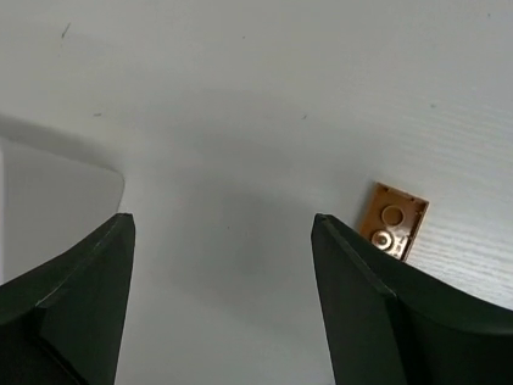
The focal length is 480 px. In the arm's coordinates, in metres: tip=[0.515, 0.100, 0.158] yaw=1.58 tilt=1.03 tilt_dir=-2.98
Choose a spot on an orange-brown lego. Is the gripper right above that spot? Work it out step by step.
Orange-brown lego: pixel (391, 221)
Going straight down, the gripper lands at: (287, 226)
Error right in the picture ~ 0.064 m
Error up in the picture ~ 0.002 m
Picture right, in the arm's axes = (cos(yaw), sin(yaw)) = (cos(1.58), sin(1.58)) = (-0.009, 1.000)
Picture up, in the arm's axes = (-sin(yaw), cos(yaw)) = (-1.000, -0.009)
Move = error right * picture right + error up * picture up = 0.064 * (-0.009, 1.000) + 0.002 * (-1.000, -0.009) = (-0.003, 0.064) m
New position = tip + move = (0.515, 0.100) + (-0.003, 0.064) = (0.512, 0.164) m
Length of the move = sqrt((-0.003)**2 + 0.064**2) = 0.064 m
Lined up (within 0.02 m)? 0.064 >= 0.02, so no
